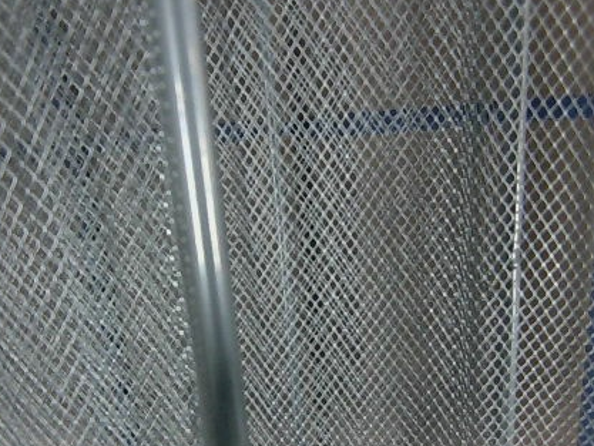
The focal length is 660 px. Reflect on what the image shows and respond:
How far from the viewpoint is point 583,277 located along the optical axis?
0.275m

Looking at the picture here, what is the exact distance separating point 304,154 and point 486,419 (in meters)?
0.144

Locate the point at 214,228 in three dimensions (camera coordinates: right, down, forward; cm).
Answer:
(-2.2, 0.2, 17.4)

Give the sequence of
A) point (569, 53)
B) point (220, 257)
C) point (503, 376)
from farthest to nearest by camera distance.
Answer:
point (503, 376)
point (569, 53)
point (220, 257)

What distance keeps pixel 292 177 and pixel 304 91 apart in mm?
35

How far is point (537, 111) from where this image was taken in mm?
262

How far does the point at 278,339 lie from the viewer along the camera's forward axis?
11.67 inches

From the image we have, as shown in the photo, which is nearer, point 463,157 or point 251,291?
point 463,157

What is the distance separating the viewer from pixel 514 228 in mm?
274

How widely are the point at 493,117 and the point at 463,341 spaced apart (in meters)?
0.097

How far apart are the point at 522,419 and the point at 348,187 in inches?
5.11

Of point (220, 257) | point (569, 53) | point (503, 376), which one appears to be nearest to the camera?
point (220, 257)

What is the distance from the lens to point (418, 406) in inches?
11.86

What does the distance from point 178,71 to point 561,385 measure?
0.716 feet

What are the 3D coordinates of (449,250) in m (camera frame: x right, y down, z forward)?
(0.064, 0.012, 0.281)

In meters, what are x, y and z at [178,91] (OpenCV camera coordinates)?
(-0.029, -0.032, 0.163)

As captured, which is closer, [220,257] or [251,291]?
[220,257]

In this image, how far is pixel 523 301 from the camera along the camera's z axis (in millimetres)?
280

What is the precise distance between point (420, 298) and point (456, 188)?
0.050 m

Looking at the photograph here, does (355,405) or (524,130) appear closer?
(524,130)

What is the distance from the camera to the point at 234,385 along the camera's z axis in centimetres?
18.5

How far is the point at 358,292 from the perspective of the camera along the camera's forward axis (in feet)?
0.954

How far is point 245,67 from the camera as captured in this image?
27.0 centimetres
